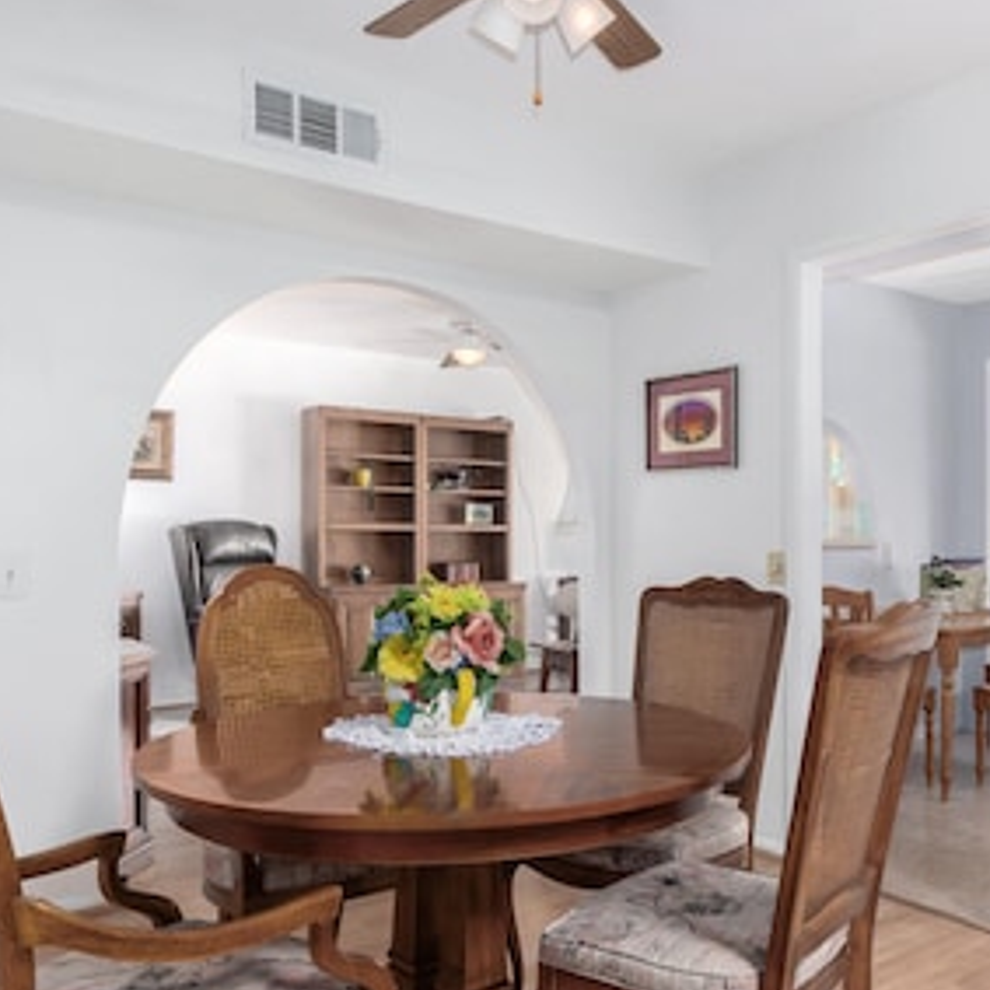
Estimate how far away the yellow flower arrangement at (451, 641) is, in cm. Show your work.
Edge pixels: (364, 655), (522, 654)
Real size ≈ 30.0 cm
Apparent size = sqrt((522 - 364)^2 + (655 - 654)^2) = 158 px
Focal length ≈ 1080 px
Depth = focal length * real size / apparent size = 1080 * 30.0 / 158 = 205.1 cm
